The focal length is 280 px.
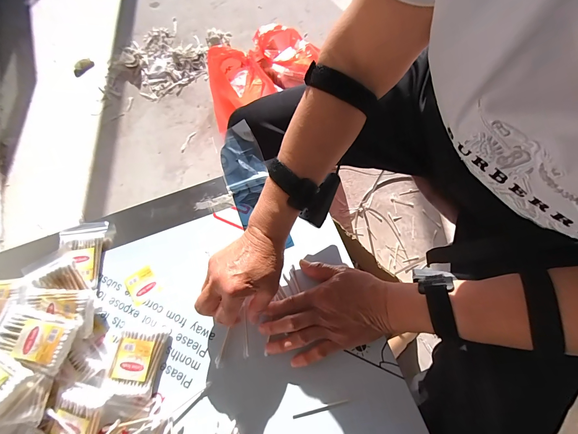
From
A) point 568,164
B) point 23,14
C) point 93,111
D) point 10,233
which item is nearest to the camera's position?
point 568,164

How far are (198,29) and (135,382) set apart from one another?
131.0 centimetres

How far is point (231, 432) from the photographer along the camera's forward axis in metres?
0.321

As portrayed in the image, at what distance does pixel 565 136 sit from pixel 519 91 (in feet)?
0.126

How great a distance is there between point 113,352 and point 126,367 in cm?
3.7

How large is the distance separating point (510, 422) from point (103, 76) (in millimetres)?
1507

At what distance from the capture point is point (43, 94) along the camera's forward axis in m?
1.126

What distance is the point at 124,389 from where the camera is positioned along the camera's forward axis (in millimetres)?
329

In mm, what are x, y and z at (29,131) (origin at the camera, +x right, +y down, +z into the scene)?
(-981, -324, 1070)

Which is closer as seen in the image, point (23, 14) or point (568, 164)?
point (568, 164)

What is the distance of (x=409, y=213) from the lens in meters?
0.883

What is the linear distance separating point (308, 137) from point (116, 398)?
0.367m

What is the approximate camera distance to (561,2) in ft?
0.471

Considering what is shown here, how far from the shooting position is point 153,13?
124.4 cm

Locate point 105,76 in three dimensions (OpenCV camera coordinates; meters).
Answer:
(-0.734, -0.561, 1.133)

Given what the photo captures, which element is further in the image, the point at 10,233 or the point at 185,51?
the point at 185,51

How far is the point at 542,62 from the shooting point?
166mm

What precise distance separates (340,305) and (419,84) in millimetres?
304

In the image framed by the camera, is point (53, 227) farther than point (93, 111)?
No

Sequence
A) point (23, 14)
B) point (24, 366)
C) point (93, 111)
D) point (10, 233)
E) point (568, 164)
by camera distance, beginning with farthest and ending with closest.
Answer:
point (23, 14)
point (93, 111)
point (10, 233)
point (24, 366)
point (568, 164)

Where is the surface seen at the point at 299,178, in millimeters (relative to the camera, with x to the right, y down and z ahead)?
(11, -43, 311)

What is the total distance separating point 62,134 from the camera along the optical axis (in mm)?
1058

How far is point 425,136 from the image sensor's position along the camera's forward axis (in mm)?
386
